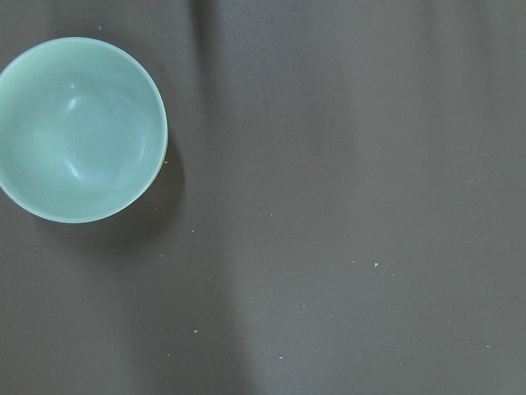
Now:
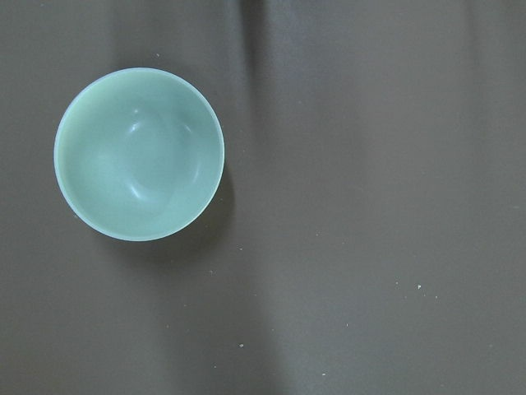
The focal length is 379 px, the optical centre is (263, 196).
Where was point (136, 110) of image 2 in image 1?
[73, 85]
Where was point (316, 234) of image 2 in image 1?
[270, 213]
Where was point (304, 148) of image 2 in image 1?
[256, 125]
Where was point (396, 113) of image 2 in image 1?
[350, 88]
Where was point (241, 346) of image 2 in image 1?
[195, 331]
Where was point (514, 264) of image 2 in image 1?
[468, 239]
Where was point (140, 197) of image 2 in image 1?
[82, 178]
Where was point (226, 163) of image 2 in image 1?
[174, 141]
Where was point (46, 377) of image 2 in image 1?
out of view
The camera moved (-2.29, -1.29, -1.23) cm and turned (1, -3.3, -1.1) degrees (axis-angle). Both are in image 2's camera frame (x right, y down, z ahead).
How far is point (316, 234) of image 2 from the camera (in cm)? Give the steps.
Same point in image 1: (270, 213)
Lens distortion: small
Without the rotation = (270, 213) rotated by (-1, 3.3, 1.1) degrees = (292, 220)
Disparity in x = 292 − 316 = -24 px
Pixels from centre = 292 − 263 = 29 px
Depth = (focal length × move right − pixels from centre × move ahead) / disparity = (379 × (-2.29) − 29 × (-1.23)) / (-24) = (-867.91 − (-35.67)) / (-24) = -832.24 / (-24) = 34.7 cm
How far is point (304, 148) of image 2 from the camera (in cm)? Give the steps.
Same point in image 1: (256, 125)
Lens distortion: small
Without the rotation = (256, 125) rotated by (-1, 3.3, 1.1) degrees = (279, 132)
Disparity in x = 279 − 304 = -25 px
Pixels from centre = 279 − 263 = 16 px
Depth = (focal length × move right − pixels from centre × move ahead) / disparity = (379 × (-2.29) − 16 × (-1.23)) / (-25) = (-867.91 − (-19.68)) / (-25) = -848.23 / (-25) = 33.9 cm
